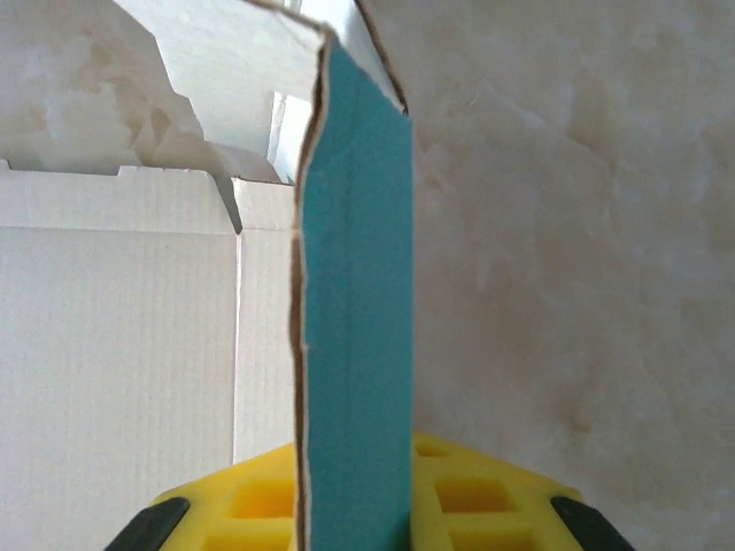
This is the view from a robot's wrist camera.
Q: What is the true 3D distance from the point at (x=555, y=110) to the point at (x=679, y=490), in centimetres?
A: 19.7 centimetres
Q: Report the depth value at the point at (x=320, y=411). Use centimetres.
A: 4.1 centimetres
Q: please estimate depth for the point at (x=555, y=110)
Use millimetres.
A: 222 millimetres
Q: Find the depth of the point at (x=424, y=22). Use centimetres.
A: 21.3 centimetres
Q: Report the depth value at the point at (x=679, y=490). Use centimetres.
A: 22.0 centimetres
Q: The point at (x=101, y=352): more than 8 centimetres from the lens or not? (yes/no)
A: yes
